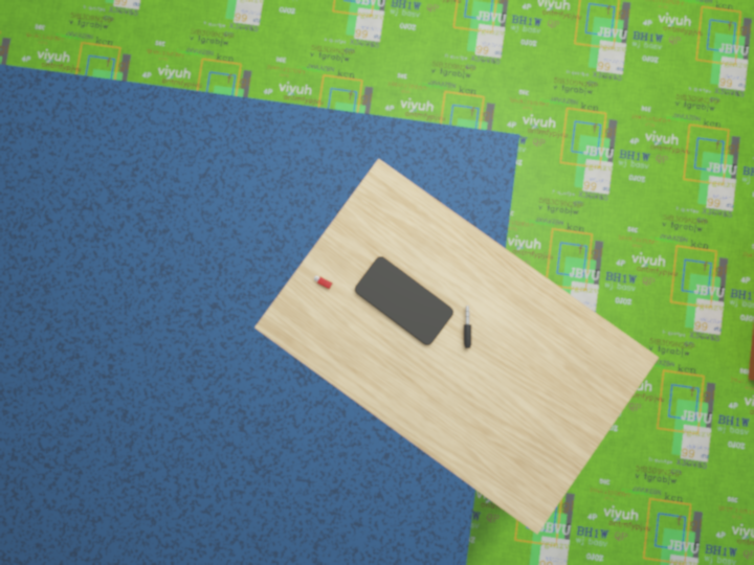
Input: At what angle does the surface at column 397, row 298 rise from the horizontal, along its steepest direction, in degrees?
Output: Approx. 0 deg.
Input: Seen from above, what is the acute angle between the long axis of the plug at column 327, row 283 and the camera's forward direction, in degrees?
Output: Approx. 63 deg.
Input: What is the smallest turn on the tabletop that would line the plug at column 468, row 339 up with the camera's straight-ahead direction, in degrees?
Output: Approx. 0 deg.
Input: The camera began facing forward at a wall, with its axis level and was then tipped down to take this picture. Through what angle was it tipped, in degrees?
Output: Approx. 86 deg.
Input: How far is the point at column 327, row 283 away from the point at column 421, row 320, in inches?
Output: Approx. 6.3 in.
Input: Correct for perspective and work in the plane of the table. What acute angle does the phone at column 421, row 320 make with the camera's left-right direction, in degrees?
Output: Approx. 37 deg.
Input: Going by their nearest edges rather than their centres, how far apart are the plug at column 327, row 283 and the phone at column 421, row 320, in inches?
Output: Approx. 1.4 in.
